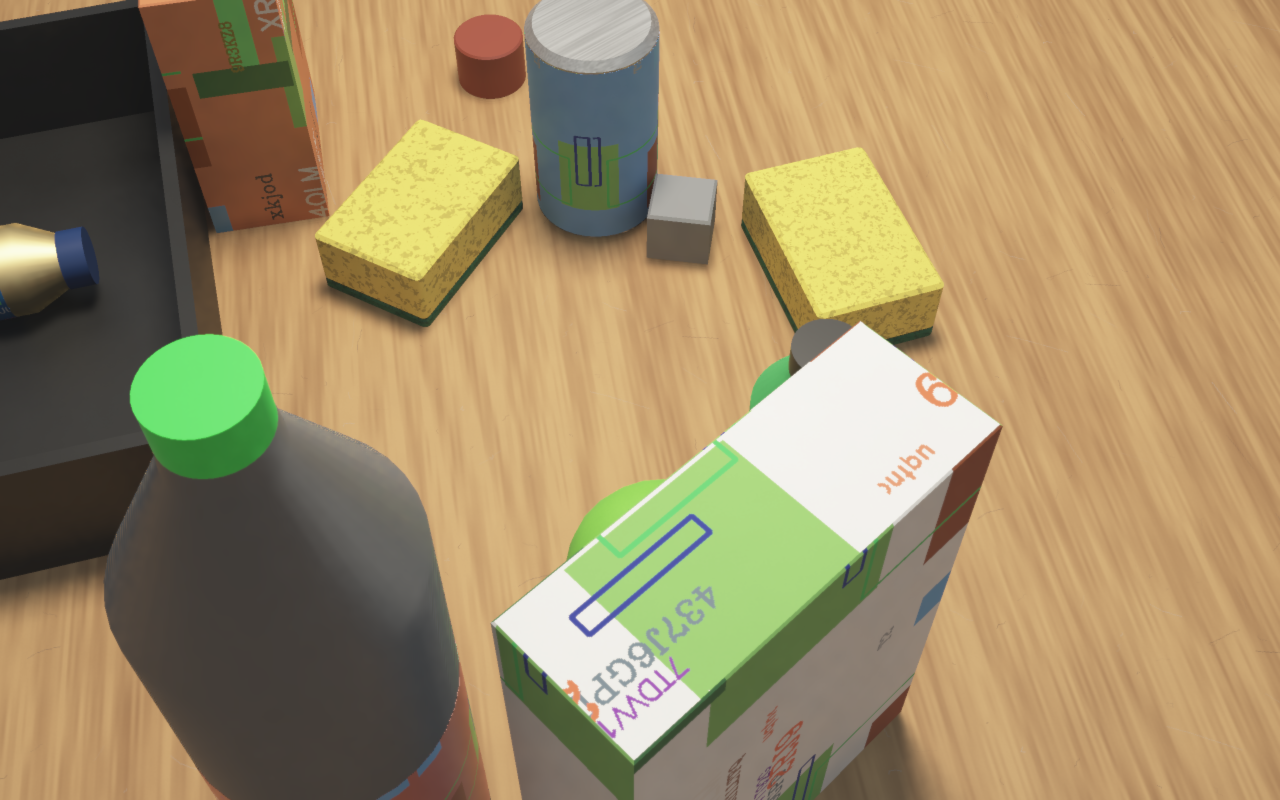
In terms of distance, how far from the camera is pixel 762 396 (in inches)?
23.31

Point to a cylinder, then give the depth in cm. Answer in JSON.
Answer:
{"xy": [490, 56], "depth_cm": 81.4}

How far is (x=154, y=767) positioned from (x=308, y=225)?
12.16 inches

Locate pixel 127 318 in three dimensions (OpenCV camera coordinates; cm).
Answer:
(-26.4, -4.2, 73.6)

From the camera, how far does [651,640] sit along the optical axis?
0.396 m

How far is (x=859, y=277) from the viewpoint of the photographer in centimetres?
70.4

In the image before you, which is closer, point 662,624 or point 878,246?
point 662,624

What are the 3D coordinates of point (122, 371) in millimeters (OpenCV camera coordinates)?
(-259, -14, 716)

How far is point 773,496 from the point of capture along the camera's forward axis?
0.424m

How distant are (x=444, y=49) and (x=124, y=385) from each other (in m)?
0.291

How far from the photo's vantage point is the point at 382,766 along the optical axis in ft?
1.365

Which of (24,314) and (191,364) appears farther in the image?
(24,314)

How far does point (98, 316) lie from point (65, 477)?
6.16 inches

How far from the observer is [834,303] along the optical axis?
0.695 m

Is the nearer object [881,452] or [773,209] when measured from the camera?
[881,452]

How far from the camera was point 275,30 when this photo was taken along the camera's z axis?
0.679m

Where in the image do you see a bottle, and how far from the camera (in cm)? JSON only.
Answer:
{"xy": [284, 597], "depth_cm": 35.2}

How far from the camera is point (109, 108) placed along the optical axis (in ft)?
2.685

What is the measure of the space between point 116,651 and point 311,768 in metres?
0.269
